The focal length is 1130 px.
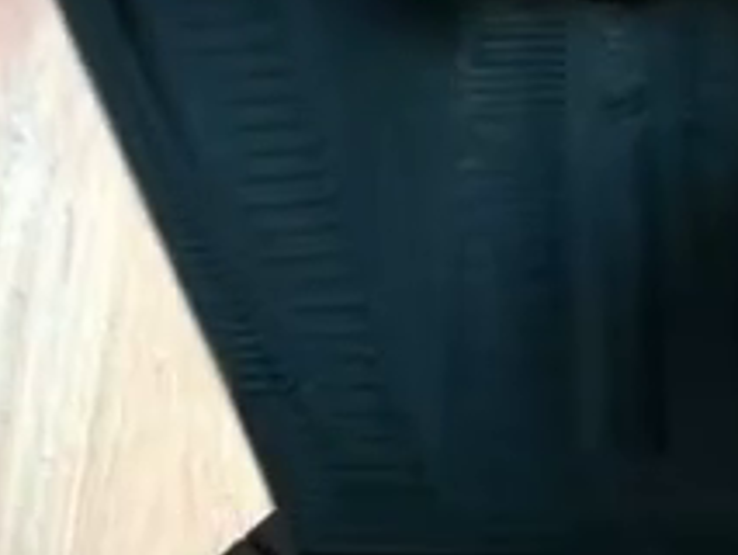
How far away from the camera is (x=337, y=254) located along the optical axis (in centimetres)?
4.9

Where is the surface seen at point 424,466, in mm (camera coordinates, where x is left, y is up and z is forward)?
(-3, -9, 52)

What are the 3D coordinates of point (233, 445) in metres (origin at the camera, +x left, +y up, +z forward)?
(0.029, -0.037, 0.250)

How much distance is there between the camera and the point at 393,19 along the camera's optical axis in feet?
0.151

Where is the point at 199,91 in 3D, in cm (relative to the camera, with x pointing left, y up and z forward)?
(0.7, 0.8, 4.8)

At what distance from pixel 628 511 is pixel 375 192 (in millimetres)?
19

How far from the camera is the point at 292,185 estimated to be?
0.158 ft

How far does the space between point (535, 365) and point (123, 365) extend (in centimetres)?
20.2

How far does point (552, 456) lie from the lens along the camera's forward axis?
1.99 inches

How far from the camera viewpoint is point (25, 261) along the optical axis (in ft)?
0.781

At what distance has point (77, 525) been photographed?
0.724 feet

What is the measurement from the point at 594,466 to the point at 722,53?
1.9 cm

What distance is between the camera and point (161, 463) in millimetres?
237

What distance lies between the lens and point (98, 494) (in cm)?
22.6

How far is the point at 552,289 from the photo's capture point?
0.048 metres
